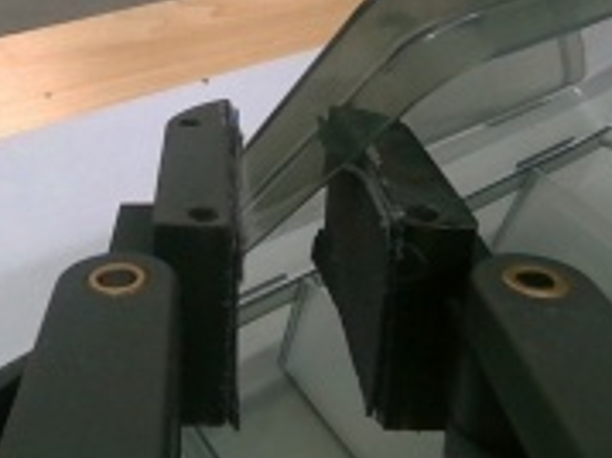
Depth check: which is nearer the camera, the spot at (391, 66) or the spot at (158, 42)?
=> the spot at (391, 66)
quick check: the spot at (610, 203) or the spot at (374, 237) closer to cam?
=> the spot at (374, 237)
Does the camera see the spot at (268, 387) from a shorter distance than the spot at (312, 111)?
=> no
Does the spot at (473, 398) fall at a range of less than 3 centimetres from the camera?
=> no
